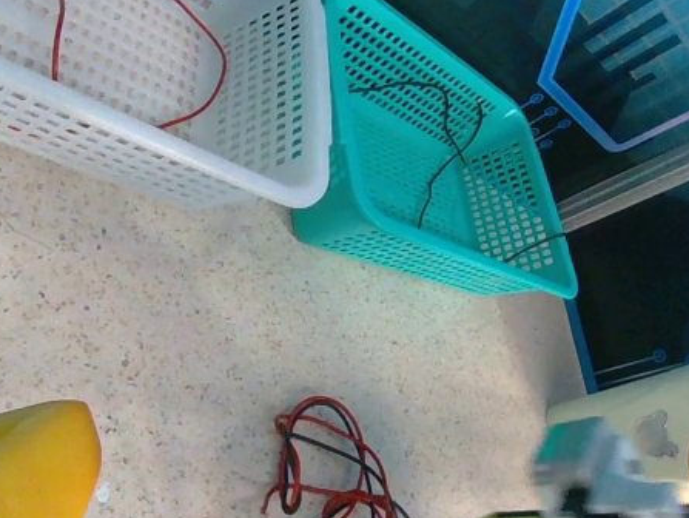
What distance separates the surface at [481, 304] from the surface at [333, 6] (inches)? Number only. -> 14.7
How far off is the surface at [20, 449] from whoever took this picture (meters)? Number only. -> 0.081
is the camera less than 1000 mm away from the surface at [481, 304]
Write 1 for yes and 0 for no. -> 1
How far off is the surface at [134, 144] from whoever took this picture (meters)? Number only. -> 0.305
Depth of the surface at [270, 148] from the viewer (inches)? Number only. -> 16.6
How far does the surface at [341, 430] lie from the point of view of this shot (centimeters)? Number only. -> 45.6
